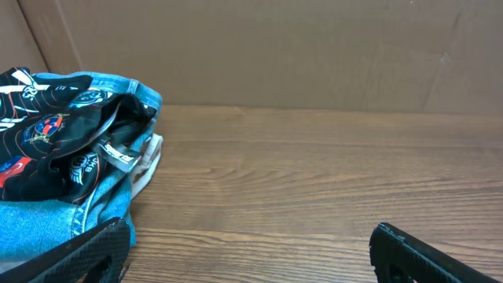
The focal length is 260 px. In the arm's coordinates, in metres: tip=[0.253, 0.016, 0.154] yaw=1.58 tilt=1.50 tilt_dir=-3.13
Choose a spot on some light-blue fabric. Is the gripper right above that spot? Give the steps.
Light-blue fabric: at (39, 223)
Going straight down, the gripper lands: below the image
Gap right in the image ≈ -0.180 m
Gap up in the image ≈ 0.086 m
Image right, in the arm's axes = (cos(yaw), sin(yaw)) = (cos(1.58), sin(1.58)) = (-0.009, 1.000)
Image up, in the arm's axes = (-sin(yaw), cos(yaw)) = (-1.000, -0.009)
Move = gap right × image right + gap up × image up = -0.180 × (-0.009, 1.000) + 0.086 × (-1.000, -0.009) = (-0.084, -0.181) m
Target = tip + move = (0.253, 0.016) + (-0.084, -0.181) = (0.169, -0.165) m
Length of the move = √((-0.084)² + (-0.181)²) = 0.200 m
Lined up (within 0.02 m)? 0.200 ≥ 0.02, so no
